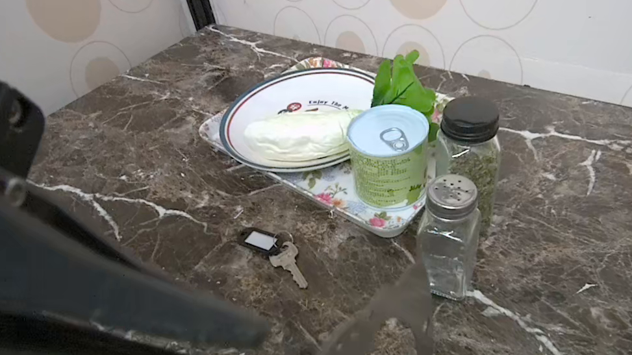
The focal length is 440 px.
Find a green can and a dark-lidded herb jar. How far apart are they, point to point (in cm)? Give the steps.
Green can: at (387, 134), depth ~ 39.3 cm
Dark-lidded herb jar: at (469, 152), depth ~ 32.8 cm
Offset across the image ~ 6.3 cm
Depth offset = 39.3 - 32.8 = 6.5 cm
Straight-line distance = sqrt(offset across the image**2 + depth offset**2) = sqrt(6.3**2 + 6.5**2) = 9.1 cm
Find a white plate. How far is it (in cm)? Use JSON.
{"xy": [317, 87], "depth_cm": 56.1}
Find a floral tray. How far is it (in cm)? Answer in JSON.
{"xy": [327, 185], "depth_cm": 44.6}
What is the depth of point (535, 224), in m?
0.387
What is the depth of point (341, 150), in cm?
44.3
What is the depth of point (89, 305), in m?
0.072
